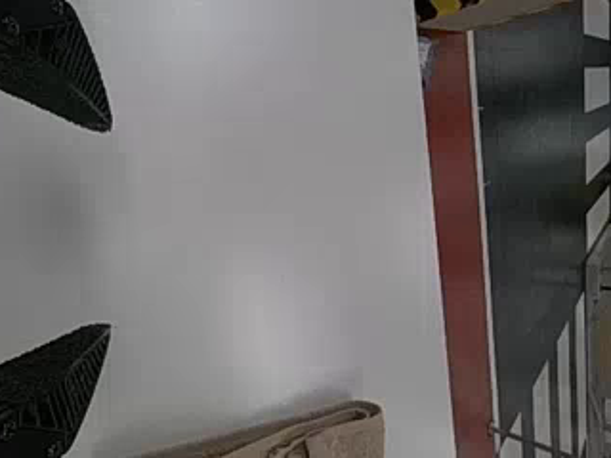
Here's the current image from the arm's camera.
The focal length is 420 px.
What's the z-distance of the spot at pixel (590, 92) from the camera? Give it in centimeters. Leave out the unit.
582.1

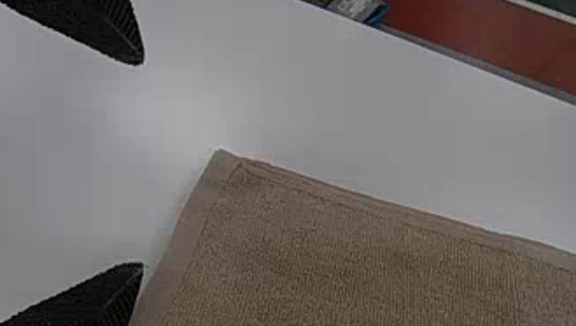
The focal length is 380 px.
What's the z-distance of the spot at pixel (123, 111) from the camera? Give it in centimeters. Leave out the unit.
27.8

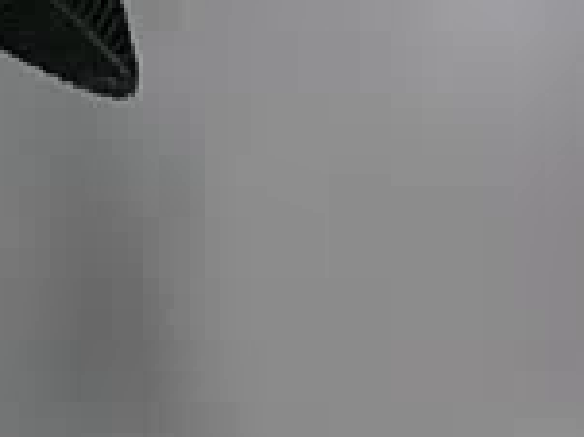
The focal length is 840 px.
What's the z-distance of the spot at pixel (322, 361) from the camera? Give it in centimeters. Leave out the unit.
24.7

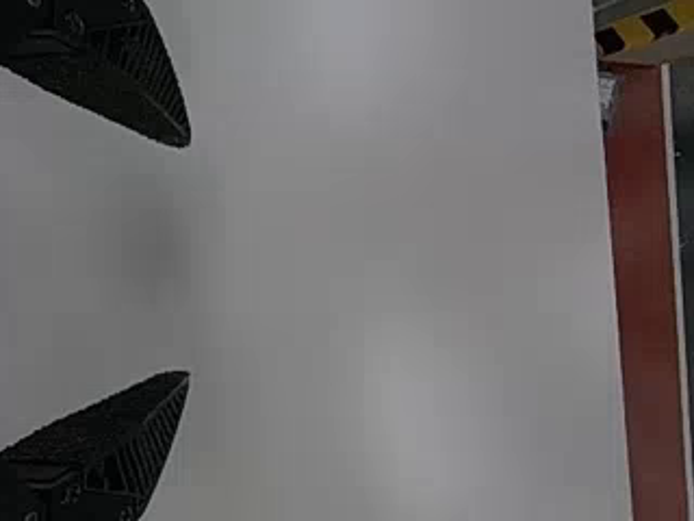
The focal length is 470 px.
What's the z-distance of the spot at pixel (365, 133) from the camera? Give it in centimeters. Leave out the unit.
29.6

